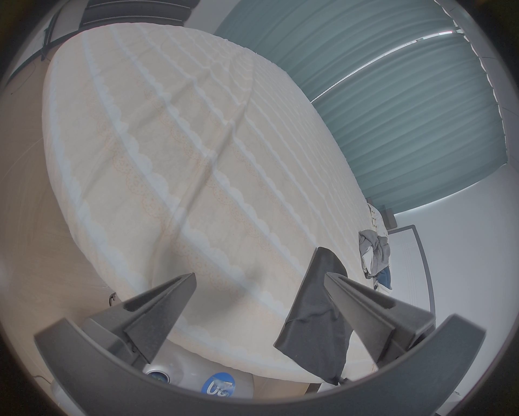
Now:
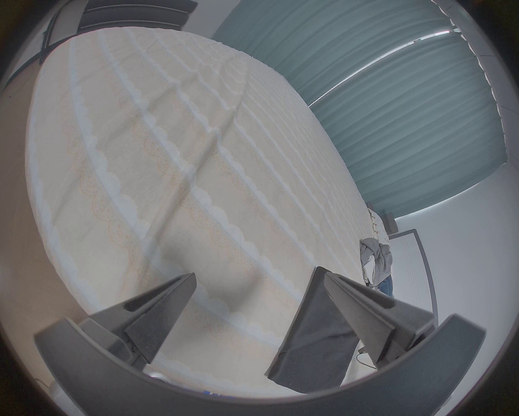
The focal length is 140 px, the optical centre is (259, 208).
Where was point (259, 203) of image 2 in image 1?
[268, 187]
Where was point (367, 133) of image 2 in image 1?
[368, 129]
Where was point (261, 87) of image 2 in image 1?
[266, 83]
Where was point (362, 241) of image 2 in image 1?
[361, 233]
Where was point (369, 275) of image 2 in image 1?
[367, 264]
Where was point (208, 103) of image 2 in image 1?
[221, 98]
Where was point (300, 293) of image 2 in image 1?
[304, 270]
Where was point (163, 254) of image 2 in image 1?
[191, 224]
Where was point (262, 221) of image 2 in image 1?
[272, 203]
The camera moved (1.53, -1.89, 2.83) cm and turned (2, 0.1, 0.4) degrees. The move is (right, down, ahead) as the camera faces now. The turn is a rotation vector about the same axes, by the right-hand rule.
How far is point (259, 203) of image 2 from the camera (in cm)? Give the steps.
In image 1: (268, 187)
Lens distortion: small
Without the rotation = (268, 187) rotated by (-2, -0.1, -0.4) degrees = (268, 192)
Parallax in y = 192 - 203 = -11 px
Pixels from centre = 192 - 208 = -16 px
Depth = (focal length · move down - pixels from centre · move ahead) / parallax = (140 · (-1.89) - (-16) · 2.83) / (-11) = (-264.6 - (-45.28)) / (-11) = -219.32 / (-11) = 19.9 cm
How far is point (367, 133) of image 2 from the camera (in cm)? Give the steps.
In image 1: (368, 129)
Lens distortion: too large to triangulate
Estimated depth ≈ 110.3 cm
